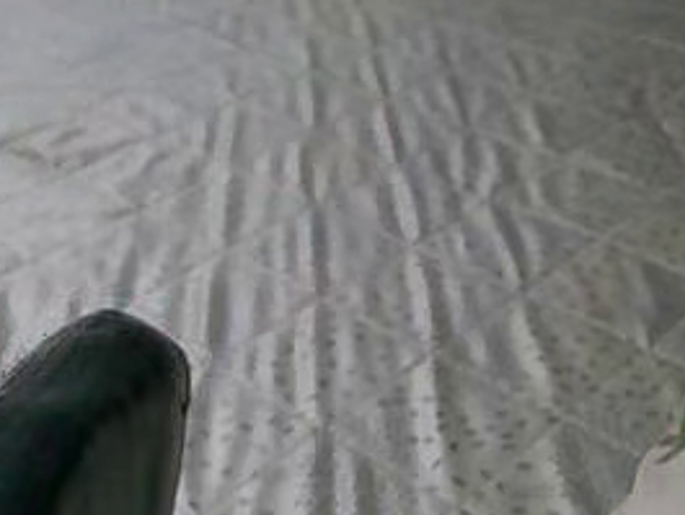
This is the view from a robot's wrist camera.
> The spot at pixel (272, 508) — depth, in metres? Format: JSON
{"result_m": 0.561}
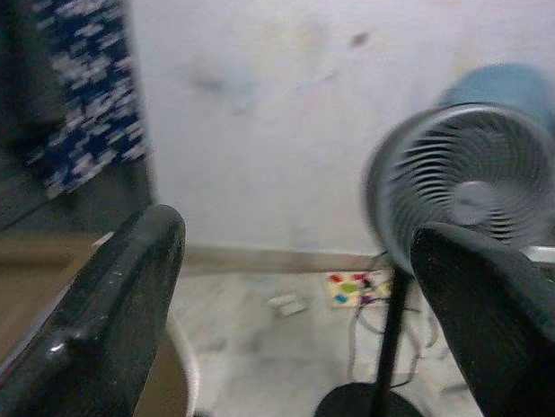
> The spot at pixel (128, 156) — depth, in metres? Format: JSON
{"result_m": 1.063}
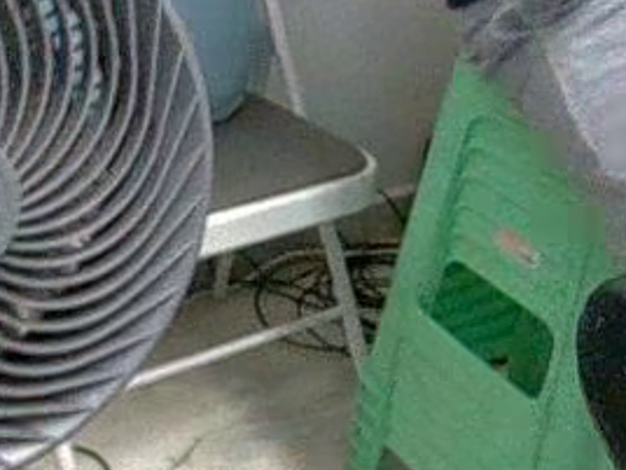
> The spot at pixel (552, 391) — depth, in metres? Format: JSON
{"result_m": 0.865}
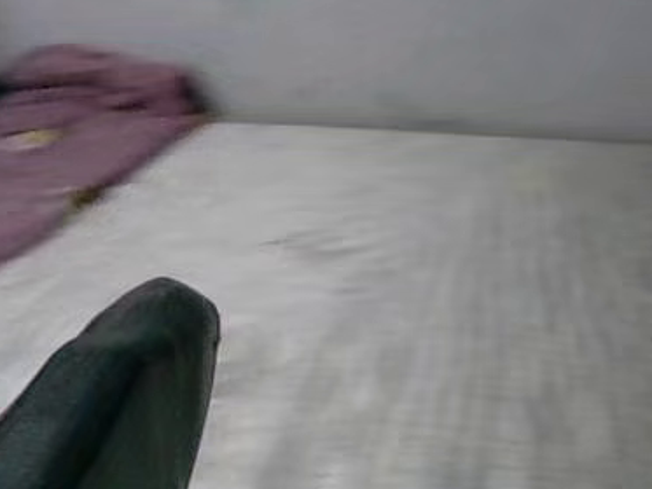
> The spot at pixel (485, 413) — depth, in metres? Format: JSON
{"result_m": 0.658}
